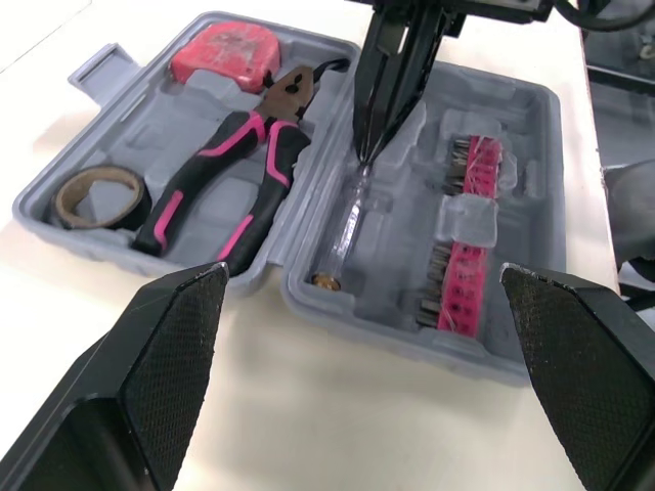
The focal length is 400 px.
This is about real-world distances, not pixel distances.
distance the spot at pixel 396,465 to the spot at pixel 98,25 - 352 mm.
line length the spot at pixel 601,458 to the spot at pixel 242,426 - 121 mm.
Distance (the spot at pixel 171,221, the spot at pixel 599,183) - 245 mm.
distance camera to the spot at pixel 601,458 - 66 mm.
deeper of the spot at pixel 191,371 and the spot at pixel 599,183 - The spot at pixel 599,183.
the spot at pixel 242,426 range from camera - 152 mm.
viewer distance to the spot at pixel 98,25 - 299 mm.
